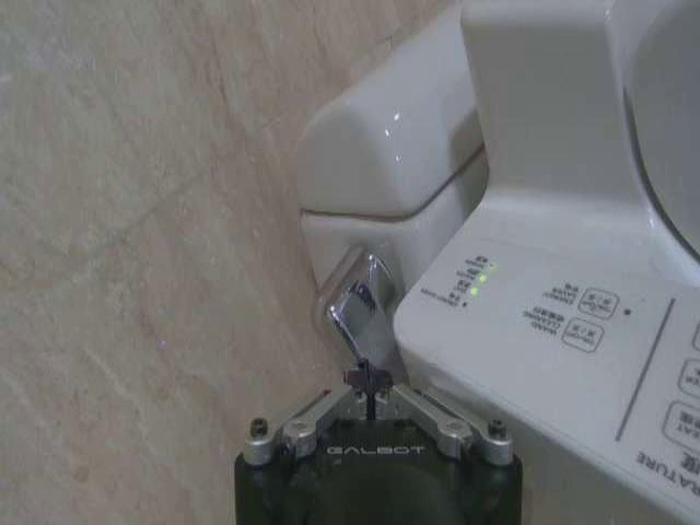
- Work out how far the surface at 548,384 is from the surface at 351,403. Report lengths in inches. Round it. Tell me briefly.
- ~3 in
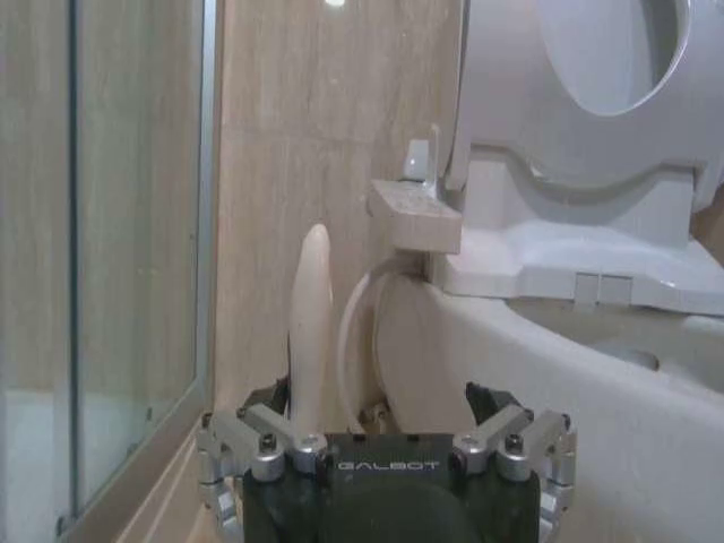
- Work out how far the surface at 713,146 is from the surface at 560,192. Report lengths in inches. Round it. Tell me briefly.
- ~8 in
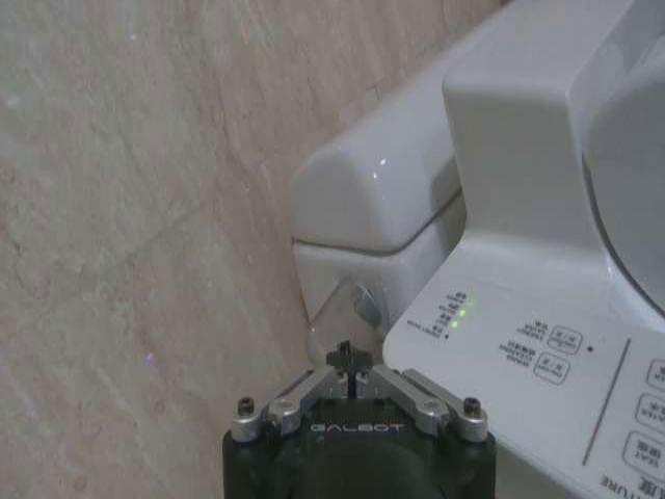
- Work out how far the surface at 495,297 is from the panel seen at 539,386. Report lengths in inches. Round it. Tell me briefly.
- ~2 in
